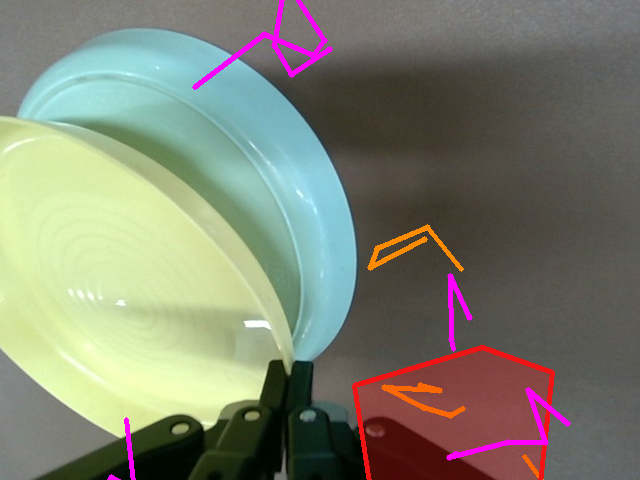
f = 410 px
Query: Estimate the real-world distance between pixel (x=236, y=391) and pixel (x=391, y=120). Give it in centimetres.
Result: 13.1
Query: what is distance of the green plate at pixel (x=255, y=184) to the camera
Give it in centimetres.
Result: 14.5
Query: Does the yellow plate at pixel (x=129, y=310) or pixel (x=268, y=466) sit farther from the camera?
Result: yellow plate at pixel (x=129, y=310)
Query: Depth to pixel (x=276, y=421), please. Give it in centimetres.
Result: 12.3
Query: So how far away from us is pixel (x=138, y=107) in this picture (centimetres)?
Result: 14.5
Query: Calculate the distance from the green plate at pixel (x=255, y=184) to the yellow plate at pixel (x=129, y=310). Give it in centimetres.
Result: 8.3
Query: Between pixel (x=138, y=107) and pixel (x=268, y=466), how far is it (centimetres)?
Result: 12.7
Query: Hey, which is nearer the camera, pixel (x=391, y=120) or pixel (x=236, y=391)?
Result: pixel (x=391, y=120)
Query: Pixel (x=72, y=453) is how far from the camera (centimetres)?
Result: 35.6
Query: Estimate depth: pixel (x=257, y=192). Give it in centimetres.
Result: 14.6
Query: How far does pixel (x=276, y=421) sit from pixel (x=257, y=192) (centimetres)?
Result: 7.6
